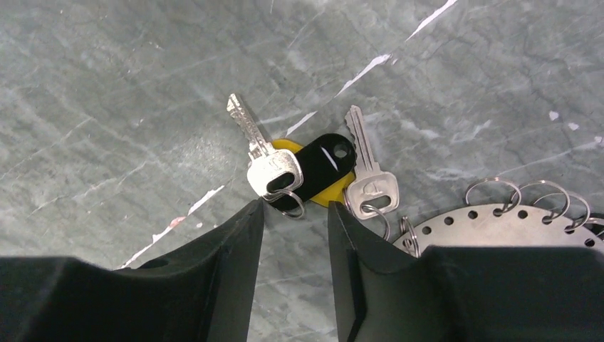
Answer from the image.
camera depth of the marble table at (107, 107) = 5.8 inches
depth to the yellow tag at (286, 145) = 5.7 inches
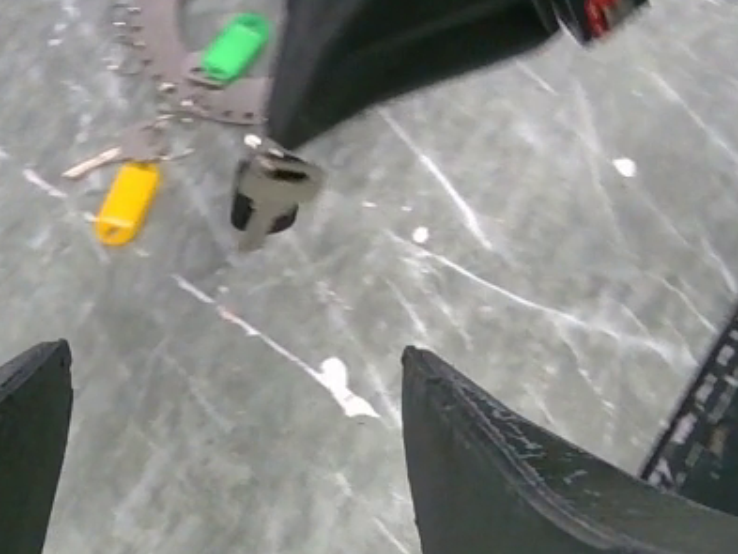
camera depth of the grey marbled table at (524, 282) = 15.1 inches
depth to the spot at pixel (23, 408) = 4.6 inches
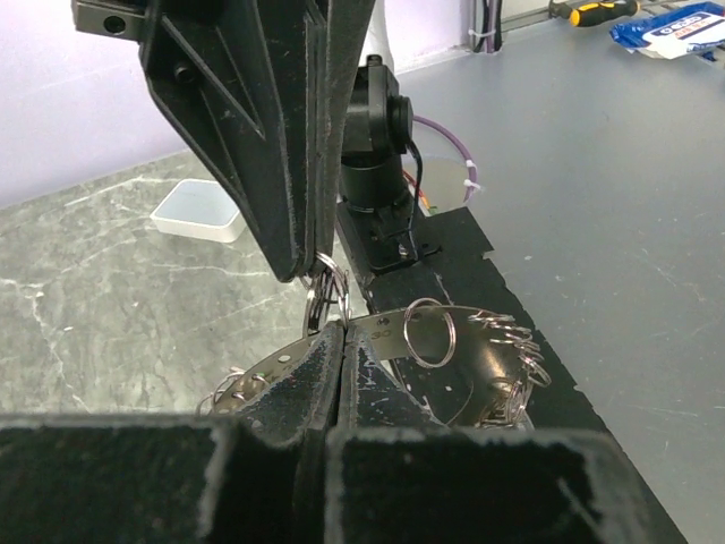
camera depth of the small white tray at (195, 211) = 20.9 inches
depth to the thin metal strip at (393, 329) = 6.2 inches
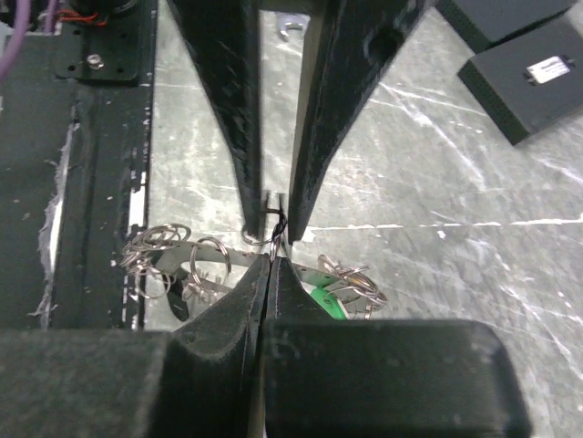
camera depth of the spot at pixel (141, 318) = 11.5 inches
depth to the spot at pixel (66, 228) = 11.9 inches
